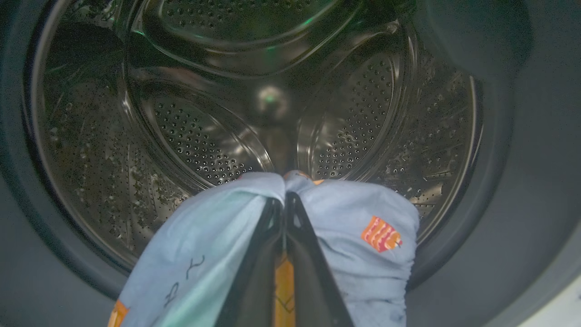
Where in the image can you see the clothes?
(363,235)

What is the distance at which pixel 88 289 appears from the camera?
0.507 feet

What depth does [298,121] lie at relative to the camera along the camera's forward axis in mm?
386

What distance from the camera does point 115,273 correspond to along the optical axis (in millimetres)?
185

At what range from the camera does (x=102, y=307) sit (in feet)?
0.52

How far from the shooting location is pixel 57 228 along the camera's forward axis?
6.00 inches

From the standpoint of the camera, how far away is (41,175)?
0.15 meters

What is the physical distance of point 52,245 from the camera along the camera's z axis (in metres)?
0.14

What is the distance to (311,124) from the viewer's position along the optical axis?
1.273 feet

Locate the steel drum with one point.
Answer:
[204, 136]
